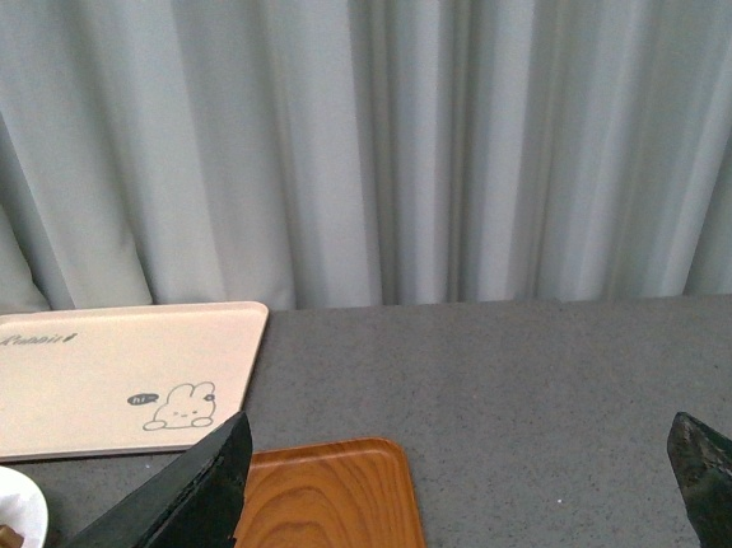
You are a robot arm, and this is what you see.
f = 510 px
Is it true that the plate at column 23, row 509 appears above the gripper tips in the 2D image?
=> No
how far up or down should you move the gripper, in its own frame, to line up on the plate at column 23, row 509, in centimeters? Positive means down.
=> 26
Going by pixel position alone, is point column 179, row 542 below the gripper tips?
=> Yes
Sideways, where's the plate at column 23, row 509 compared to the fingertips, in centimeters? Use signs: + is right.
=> -31
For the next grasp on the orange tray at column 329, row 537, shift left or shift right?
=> left
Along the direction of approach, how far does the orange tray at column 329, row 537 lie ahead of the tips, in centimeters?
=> 18
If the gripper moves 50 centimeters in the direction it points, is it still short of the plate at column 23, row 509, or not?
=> No
